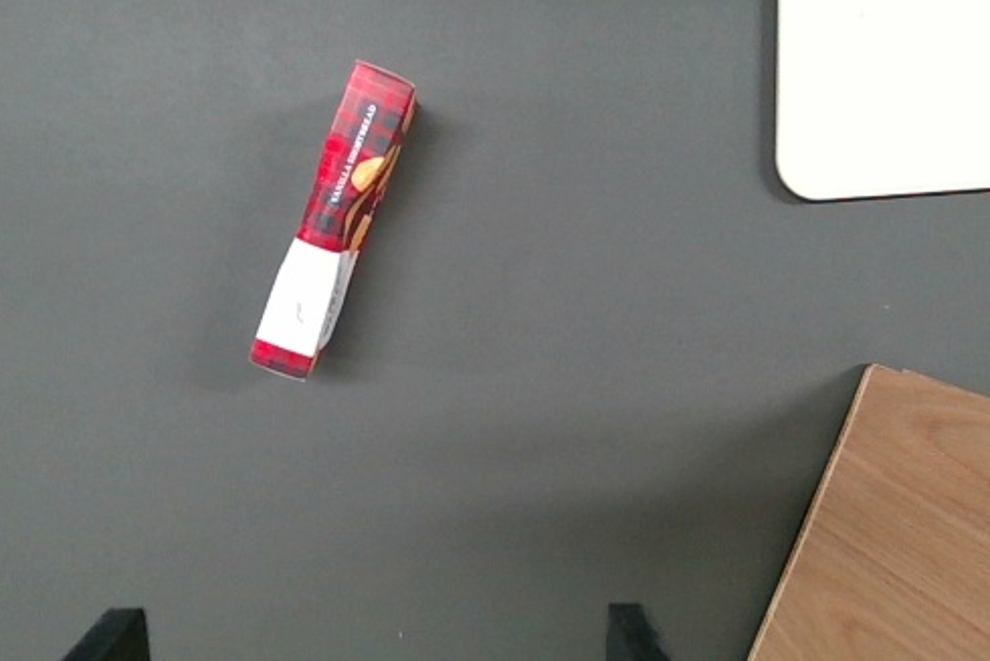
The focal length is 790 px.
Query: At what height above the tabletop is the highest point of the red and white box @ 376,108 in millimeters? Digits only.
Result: 105
